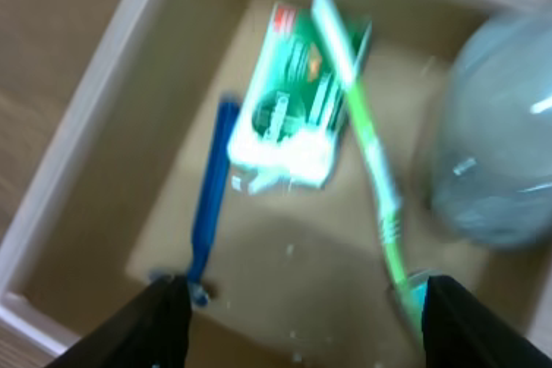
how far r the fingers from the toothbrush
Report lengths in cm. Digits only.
18.1
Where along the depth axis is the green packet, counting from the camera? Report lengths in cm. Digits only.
25.2
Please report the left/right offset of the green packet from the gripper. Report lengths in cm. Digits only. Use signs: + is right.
-0.3
